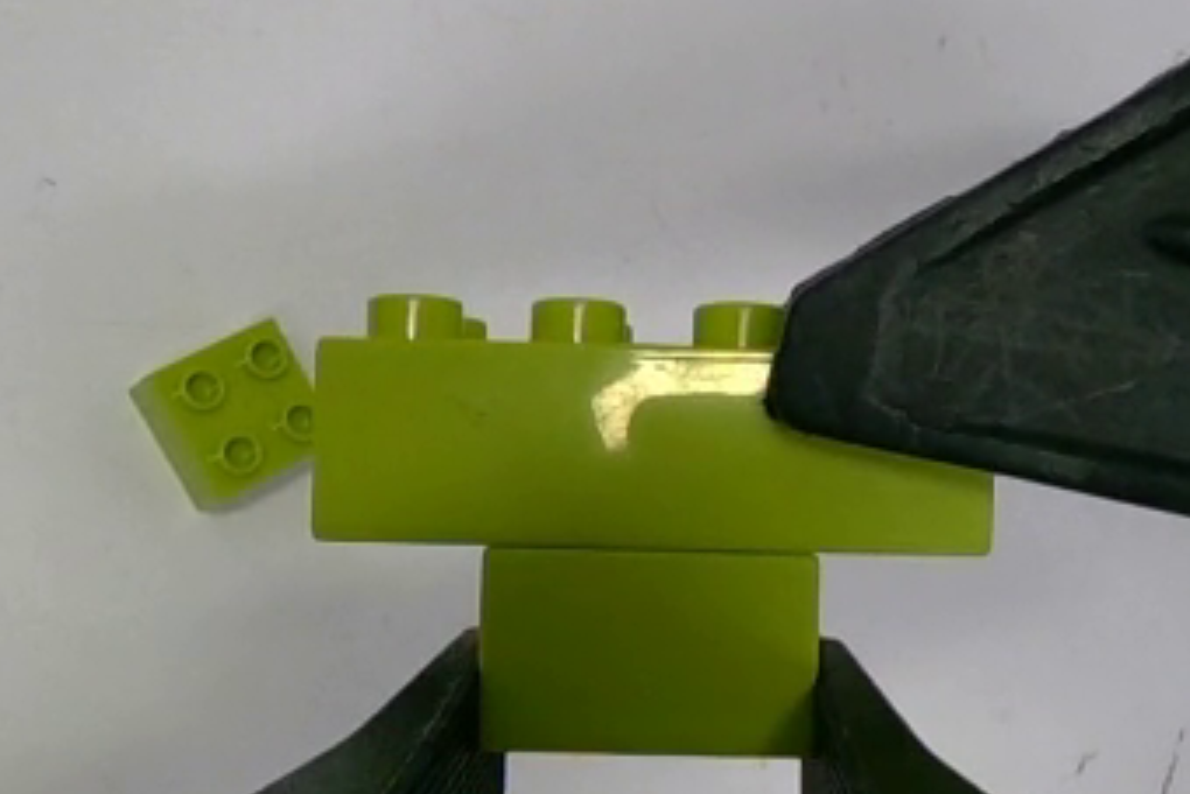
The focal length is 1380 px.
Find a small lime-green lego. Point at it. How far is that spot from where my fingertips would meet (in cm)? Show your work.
Where the fingertips would meet: at (654, 661), depth ≈ 14.9 cm
Small lime-green lego: at (579, 435), depth ≈ 12.6 cm
Ahead = object depth − fingertip depth = 12.6 − 14.9 = -2.3 cm
Right of the fingertips ≈ -0.6 cm
Down from the fingertips ≈ -2.3 cm
Straight-line distance = √(ahead² + right² + down²) = √((-2.3)² + (-0.6)² + (-2.3)²) = 3.3 cm
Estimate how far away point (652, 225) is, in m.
0.391
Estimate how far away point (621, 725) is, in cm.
13.1
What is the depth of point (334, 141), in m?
0.339
